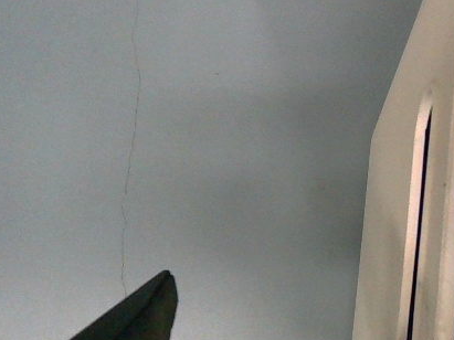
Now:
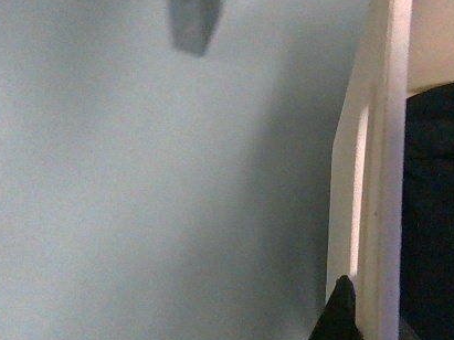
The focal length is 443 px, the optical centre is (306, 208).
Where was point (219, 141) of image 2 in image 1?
[230, 76]
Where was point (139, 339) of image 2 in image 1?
hidden
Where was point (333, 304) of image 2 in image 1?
on the gripper
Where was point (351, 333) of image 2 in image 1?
on the gripper
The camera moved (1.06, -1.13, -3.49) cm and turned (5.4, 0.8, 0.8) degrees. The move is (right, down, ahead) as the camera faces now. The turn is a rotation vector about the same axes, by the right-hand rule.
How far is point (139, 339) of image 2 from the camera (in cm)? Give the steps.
In image 1: hidden, so can't triangulate
Depth ~ 33.9 cm
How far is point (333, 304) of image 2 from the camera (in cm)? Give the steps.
In image 1: it moves with the camera, so can't triangulate
Depth ~ 8.6 cm
